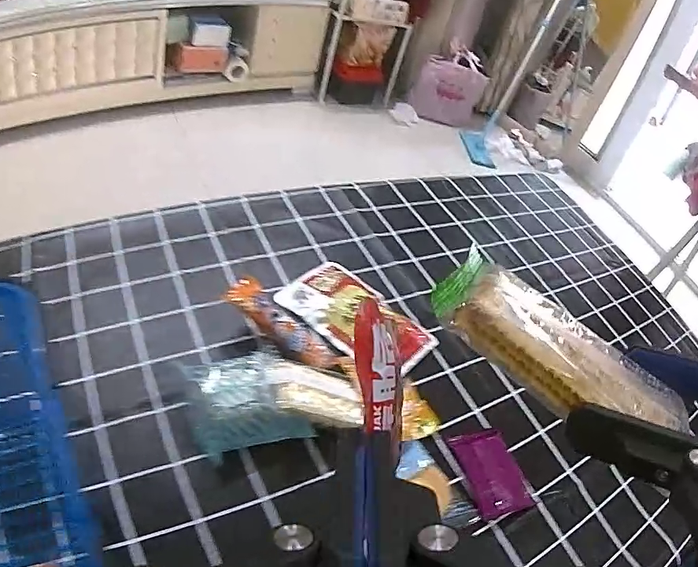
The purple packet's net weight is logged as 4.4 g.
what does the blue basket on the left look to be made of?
plastic
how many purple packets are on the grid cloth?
just one
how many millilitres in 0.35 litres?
0.35 litres is 350 millilitres.
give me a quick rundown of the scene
Several packaged snacks are lying in a loose group on a black cloth with a white grid, with a blue basket off to the left. Gripper parts show at the bottom and right edges. Behind the cloth there's a pale floor with a low cabinet, a small rack, a pink bag and a mop.
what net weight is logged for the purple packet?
4.4 g
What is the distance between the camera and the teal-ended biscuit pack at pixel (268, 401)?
31.8cm.
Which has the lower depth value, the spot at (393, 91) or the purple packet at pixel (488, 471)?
The purple packet at pixel (488, 471).
